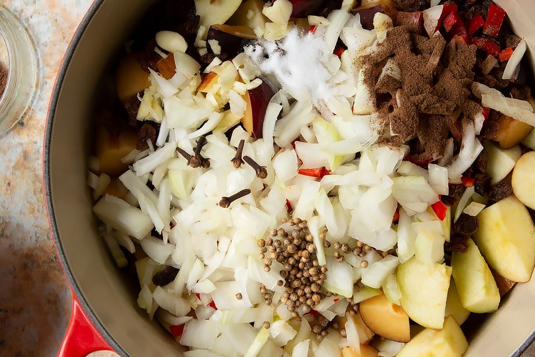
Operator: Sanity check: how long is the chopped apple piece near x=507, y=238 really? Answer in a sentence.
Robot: A ruler laid along the chopped apple piece near x=507, y=238 would read about 1.7 inches.
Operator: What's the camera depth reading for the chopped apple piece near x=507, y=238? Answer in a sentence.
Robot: The chopped apple piece near x=507, y=238 has a depth from the camera of 20.5 inches.
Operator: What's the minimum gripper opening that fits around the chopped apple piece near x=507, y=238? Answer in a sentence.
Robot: The breadth of the chopped apple piece near x=507, y=238 is about 1.1 inches.
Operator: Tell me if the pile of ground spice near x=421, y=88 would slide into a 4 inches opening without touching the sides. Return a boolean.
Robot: true
